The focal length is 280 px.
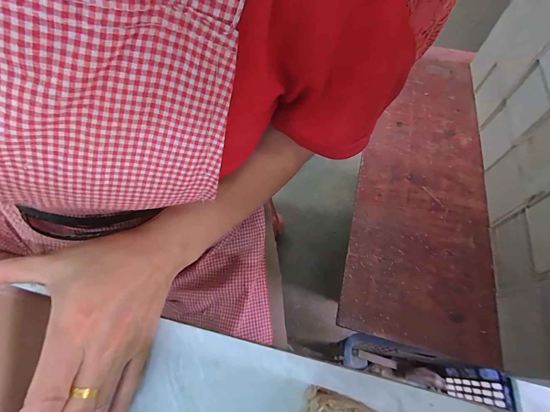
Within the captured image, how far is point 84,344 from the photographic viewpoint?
0.182 m

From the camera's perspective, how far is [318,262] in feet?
3.315

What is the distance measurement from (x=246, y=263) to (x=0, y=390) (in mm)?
238

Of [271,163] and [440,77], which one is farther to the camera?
[440,77]

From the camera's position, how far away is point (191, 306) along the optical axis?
1.240 feet

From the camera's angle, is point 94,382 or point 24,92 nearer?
point 24,92

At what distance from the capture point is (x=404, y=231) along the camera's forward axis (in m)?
0.541

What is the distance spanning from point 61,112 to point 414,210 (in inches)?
23.11

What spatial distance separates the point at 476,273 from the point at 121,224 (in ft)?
1.839

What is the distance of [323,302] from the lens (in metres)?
0.915

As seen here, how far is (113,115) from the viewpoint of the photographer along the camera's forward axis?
129 mm

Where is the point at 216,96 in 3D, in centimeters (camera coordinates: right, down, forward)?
(-2.9, -5.4, 14.0)

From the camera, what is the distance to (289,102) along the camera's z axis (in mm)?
222

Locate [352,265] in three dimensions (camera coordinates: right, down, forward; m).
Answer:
(0.140, 0.108, 0.512)

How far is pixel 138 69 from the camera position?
0.120 metres

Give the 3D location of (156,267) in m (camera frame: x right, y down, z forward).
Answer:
(-0.096, 0.050, 0.228)

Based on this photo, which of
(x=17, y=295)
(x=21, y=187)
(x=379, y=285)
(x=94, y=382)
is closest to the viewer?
(x=21, y=187)

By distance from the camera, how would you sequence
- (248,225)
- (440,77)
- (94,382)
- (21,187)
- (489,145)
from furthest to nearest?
(440,77) > (489,145) > (248,225) > (94,382) > (21,187)

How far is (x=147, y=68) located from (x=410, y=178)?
60.1 cm

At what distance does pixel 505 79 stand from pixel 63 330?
0.806 m

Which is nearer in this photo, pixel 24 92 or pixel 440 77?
pixel 24 92

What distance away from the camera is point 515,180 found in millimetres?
505

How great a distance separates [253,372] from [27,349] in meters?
0.169
